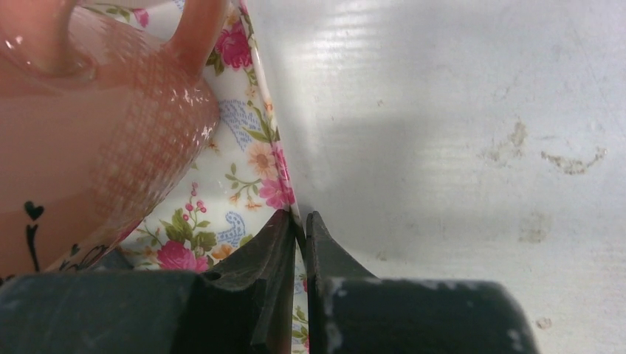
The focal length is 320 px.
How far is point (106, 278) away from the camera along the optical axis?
0.034m

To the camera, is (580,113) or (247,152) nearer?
(580,113)

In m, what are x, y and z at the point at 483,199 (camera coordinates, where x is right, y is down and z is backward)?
(0.069, 0.007, -0.127)

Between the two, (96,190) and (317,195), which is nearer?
(96,190)

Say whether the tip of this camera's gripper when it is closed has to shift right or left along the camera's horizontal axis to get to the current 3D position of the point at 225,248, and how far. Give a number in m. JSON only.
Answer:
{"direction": "left", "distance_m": 0.039}

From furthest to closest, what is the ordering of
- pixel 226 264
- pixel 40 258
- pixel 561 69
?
pixel 561 69 > pixel 226 264 > pixel 40 258

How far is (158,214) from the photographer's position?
0.161 meters

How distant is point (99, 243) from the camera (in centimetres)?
7.6

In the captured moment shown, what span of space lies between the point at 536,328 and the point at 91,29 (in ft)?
0.653

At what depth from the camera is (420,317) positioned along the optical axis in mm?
31

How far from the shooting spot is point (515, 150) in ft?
0.385

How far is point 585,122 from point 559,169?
0.018 metres

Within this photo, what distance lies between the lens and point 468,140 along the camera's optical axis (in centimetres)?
12.0

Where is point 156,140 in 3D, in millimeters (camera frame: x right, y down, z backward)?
(-42, -11, -87)

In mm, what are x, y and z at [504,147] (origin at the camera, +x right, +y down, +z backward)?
(72, -13, -118)

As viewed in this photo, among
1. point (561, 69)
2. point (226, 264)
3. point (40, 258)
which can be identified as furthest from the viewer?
point (561, 69)

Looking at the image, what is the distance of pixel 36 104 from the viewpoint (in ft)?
0.199

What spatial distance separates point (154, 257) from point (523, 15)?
0.194 metres

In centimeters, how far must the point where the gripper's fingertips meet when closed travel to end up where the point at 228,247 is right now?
4.3

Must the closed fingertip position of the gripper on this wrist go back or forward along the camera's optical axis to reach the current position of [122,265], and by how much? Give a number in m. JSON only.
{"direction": "forward", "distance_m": 0.025}

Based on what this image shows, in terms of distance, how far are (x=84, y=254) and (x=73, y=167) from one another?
0.069 feet

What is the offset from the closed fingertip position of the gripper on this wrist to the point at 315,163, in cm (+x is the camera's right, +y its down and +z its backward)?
(0.7, -2.5, 1.0)

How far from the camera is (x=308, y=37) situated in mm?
120

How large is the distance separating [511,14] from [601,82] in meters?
0.037

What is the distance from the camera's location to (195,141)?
109 millimetres

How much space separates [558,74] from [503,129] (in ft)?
0.077
